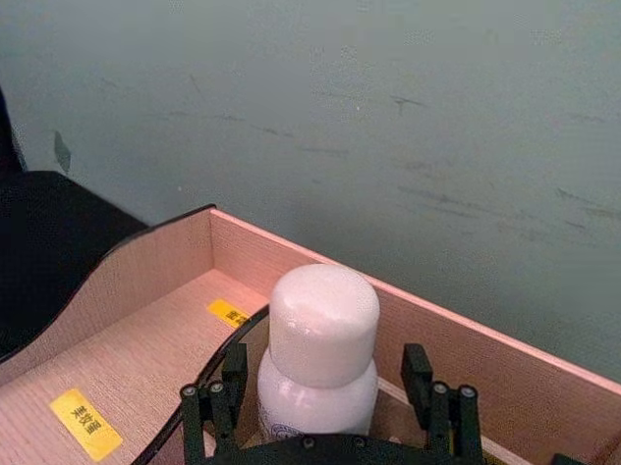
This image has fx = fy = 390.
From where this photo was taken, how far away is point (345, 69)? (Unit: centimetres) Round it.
Approximately 28 cm.
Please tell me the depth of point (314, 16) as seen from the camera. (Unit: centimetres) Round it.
About 27 cm.
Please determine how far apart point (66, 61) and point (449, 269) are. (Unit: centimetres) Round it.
Roughly 57 cm.
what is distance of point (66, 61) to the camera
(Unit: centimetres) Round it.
Estimated at 53 cm.
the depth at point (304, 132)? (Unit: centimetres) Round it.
Estimated at 32 cm.
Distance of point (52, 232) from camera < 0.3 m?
no
